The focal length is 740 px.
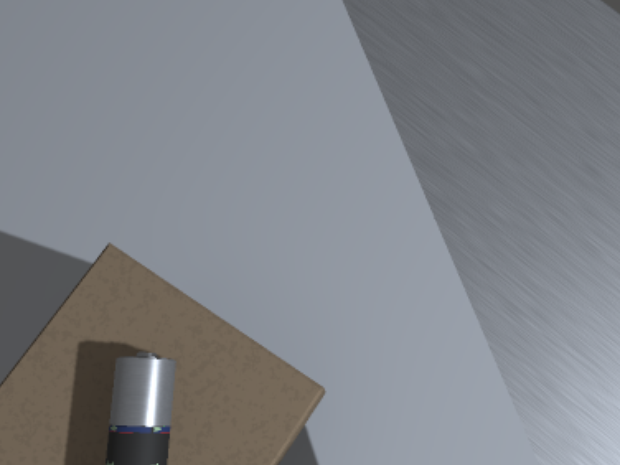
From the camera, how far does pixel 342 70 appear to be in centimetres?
31.6

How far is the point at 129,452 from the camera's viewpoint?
6.93 inches

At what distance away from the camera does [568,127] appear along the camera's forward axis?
12.15 inches

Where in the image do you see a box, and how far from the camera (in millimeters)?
[68,418], 192 millimeters

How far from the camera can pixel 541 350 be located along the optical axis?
0.945 ft

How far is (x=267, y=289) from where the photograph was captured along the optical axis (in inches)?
11.63

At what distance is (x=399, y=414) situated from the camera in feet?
0.93

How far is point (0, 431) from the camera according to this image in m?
0.19

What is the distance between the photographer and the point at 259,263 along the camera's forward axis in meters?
0.30
